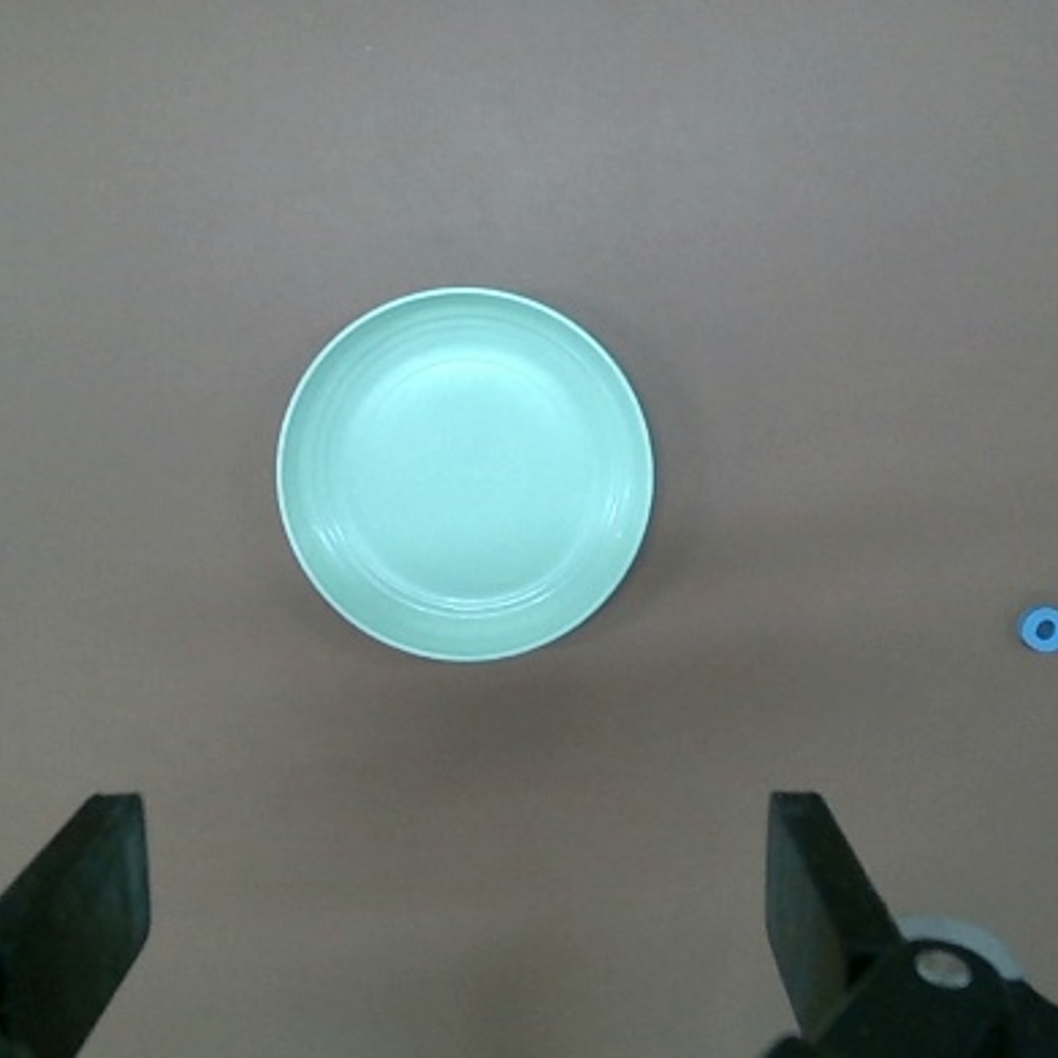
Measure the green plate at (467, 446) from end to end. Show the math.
Actual size ~ 19.7 cm
Edge pixels: (332, 342), (597, 607)
Apparent size = sqrt((597 - 332)**2 + (607 - 342)**2) = 375 px
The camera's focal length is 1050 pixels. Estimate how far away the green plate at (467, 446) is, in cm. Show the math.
Depth = focal length * actual size / apparent size = 1050 * 19.7 / 375 = 55.2 cm
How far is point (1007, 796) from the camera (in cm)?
58.5
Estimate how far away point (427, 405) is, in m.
0.57
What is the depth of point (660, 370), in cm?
56.8
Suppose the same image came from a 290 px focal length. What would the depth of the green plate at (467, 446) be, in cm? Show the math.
Depth = focal length * actual size / apparent size = 290 * 19.7 / 375 = 15.2 cm
